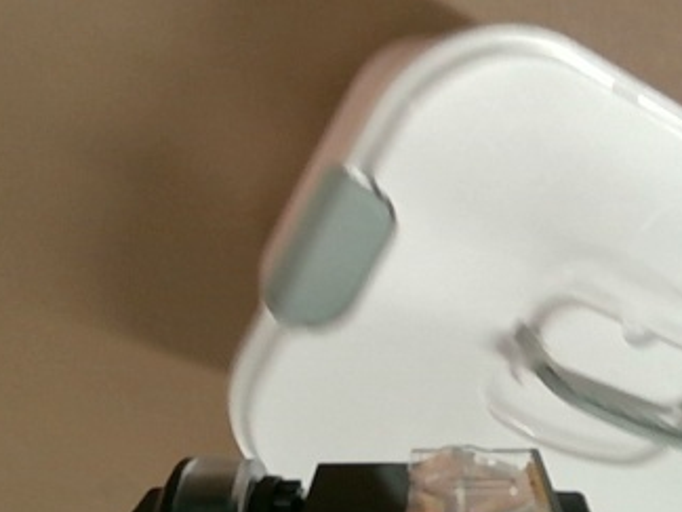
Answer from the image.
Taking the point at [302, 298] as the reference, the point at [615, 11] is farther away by 0.137 metres.
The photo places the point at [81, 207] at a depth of 0.463 metres.
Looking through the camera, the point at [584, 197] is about 0.339 metres away.
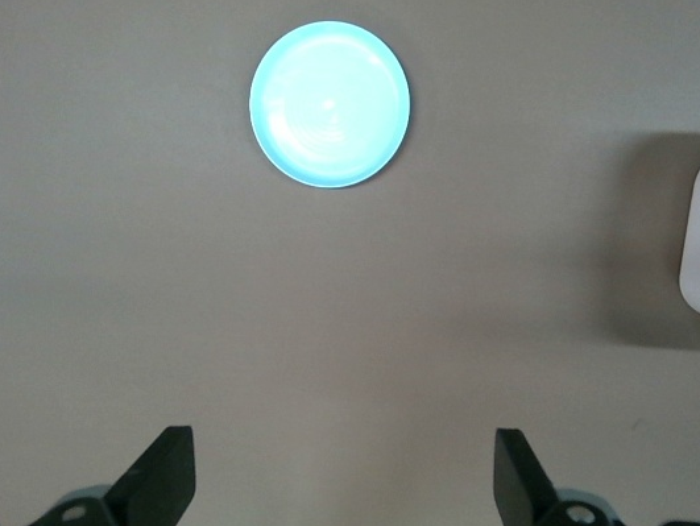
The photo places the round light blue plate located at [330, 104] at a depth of 0.599 metres.
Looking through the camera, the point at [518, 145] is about 0.589 metres away.
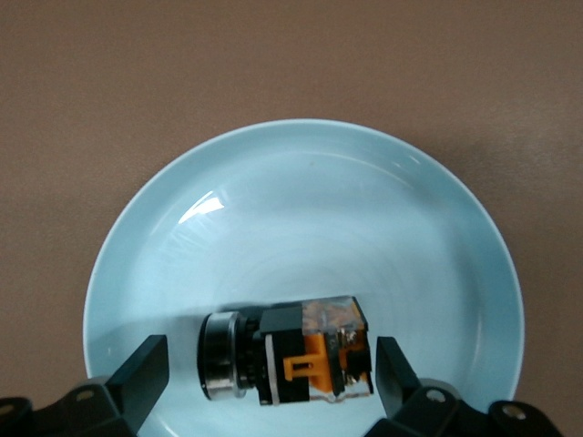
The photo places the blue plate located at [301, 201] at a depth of 0.156 metres.
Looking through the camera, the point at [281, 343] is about 0.135 metres away.
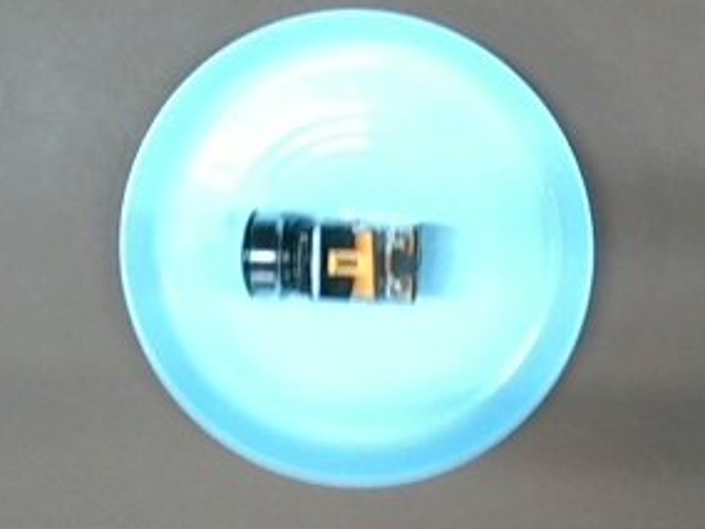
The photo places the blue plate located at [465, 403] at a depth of 0.391 metres.
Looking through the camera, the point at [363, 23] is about 0.374 metres away.
